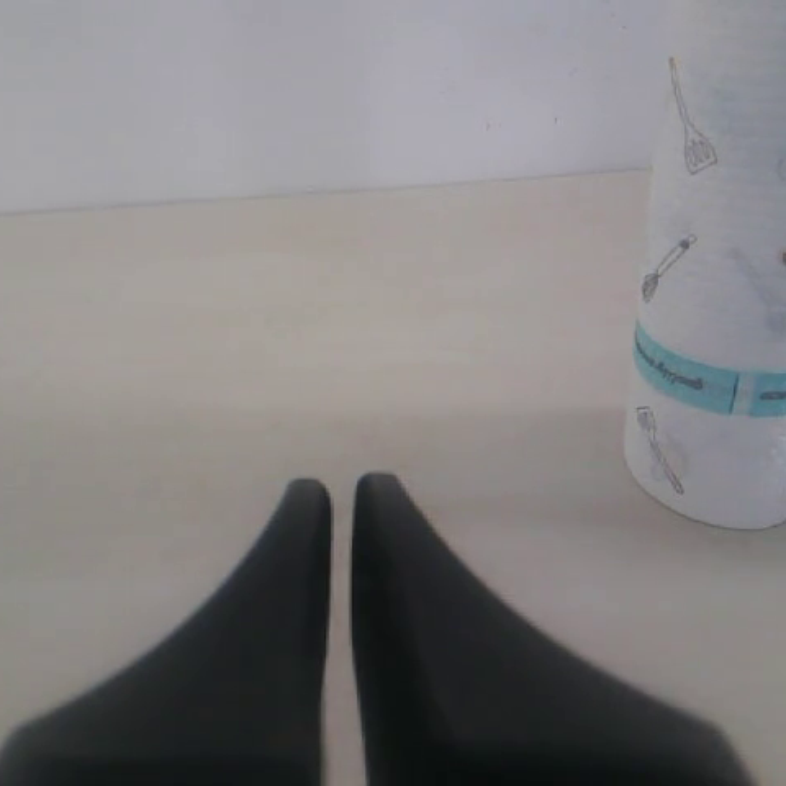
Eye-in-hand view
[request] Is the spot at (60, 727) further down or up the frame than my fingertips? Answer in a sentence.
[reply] The spot at (60, 727) is further down in the frame.
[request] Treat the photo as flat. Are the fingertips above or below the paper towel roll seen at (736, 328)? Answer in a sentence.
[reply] The fingertips appear below the paper towel roll seen at (736, 328) in the photo.
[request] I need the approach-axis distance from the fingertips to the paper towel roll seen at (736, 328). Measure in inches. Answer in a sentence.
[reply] Along the gripper's pointing direction, the paper towel roll seen at (736, 328) lies ahead of the fingertips by 7.0 in.
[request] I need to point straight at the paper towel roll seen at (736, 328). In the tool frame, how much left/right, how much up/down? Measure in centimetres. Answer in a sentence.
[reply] To center the paper towel roll seen at (736, 328) on the tool axis, the gripper moves 14.1 cm to the right and 2.2 cm down.
